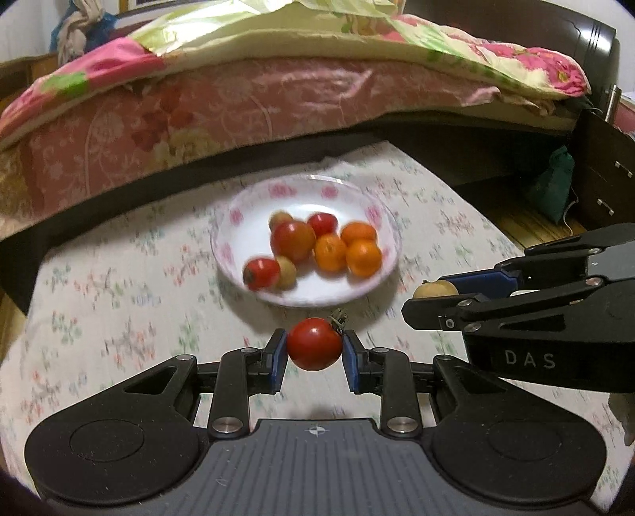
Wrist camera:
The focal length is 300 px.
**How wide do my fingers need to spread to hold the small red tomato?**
2.6 cm

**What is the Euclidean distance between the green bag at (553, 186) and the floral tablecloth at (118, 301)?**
127.0 cm

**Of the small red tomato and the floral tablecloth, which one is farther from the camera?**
the floral tablecloth

